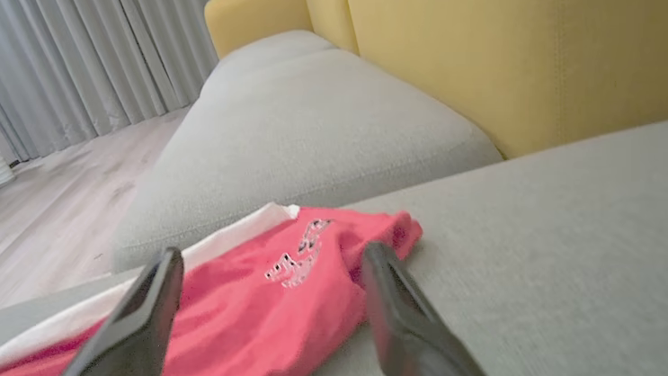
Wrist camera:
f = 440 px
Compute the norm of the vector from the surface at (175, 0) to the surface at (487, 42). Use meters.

3.25

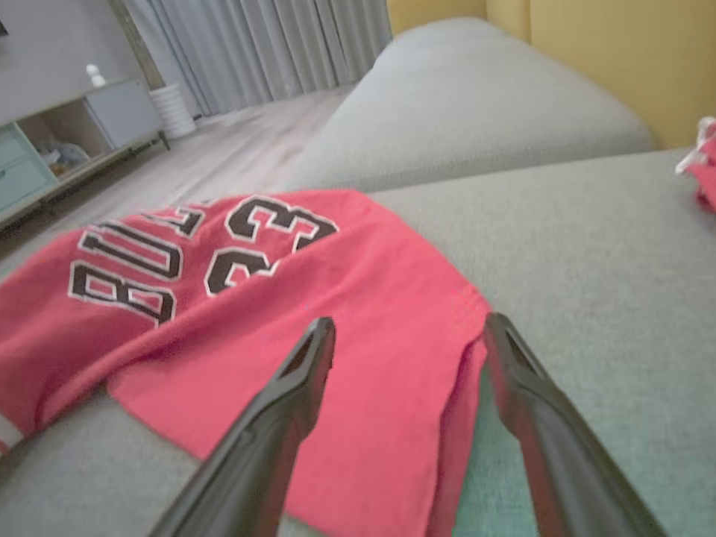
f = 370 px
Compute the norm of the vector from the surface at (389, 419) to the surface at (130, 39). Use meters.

3.61

